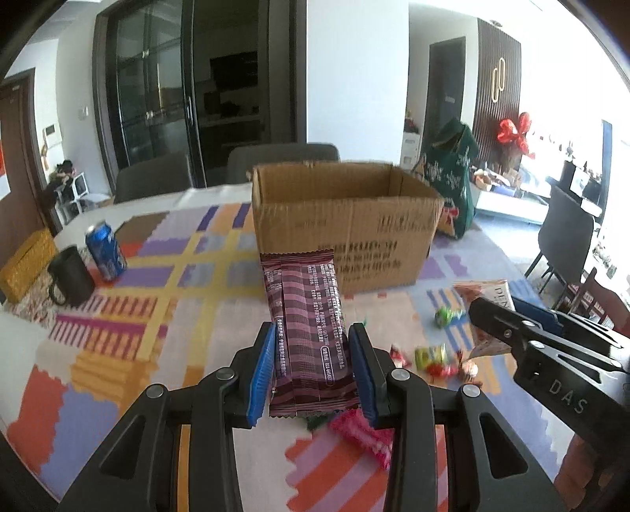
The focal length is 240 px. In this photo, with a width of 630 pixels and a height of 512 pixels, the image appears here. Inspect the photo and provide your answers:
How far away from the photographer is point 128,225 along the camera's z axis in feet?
1.75

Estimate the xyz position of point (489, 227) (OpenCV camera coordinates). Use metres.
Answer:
(1.840, -0.416, 2.004)

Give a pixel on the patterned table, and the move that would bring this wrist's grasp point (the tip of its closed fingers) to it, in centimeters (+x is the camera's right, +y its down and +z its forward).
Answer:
[130, 299], offset (-30.7, 1.9, 19.2)

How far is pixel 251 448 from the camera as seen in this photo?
0.593 ft

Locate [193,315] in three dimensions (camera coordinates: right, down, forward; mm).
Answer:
(-167, 67, 308)

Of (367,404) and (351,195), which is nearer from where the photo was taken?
(367,404)

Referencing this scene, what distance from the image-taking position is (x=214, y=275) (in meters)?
0.37

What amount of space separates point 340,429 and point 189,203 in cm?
65.4

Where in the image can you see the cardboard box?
[347,236]

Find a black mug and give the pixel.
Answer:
[73, 282]

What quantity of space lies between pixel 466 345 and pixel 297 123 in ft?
4.48

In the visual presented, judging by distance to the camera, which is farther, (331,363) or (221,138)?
(221,138)

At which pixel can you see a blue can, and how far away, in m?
[105, 250], 0.321 m

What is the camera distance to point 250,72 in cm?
246.4

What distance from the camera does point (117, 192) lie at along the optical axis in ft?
2.35

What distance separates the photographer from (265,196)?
365 mm

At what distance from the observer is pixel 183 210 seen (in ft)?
1.89

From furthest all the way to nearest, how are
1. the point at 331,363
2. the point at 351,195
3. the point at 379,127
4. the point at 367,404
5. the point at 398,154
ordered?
the point at 398,154
the point at 379,127
the point at 351,195
the point at 331,363
the point at 367,404

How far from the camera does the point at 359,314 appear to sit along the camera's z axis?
1.032 feet

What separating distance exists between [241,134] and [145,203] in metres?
2.76

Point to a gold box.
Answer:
[26, 266]

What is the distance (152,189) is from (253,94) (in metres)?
2.89

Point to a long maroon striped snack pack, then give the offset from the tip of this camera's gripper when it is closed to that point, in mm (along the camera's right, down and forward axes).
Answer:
[311,327], offset (0, -5, -14)
